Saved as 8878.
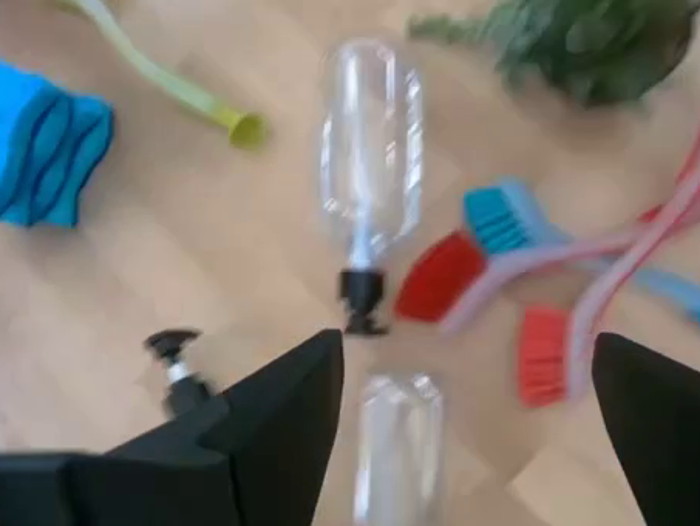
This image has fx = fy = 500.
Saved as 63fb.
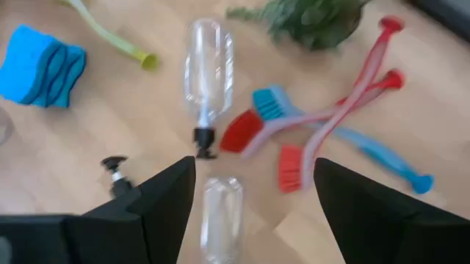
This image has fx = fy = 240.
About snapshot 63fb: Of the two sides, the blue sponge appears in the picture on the left.
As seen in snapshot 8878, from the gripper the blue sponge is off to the left.
